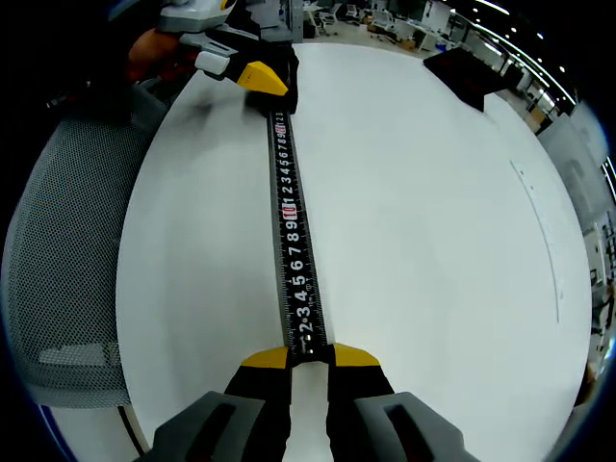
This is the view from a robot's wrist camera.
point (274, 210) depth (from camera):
14.2 centimetres
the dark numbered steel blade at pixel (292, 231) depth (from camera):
13.1 centimetres
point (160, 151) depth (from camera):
18.5 centimetres
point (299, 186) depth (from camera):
14.7 centimetres
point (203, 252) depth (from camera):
14.6 centimetres
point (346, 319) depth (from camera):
13.3 centimetres
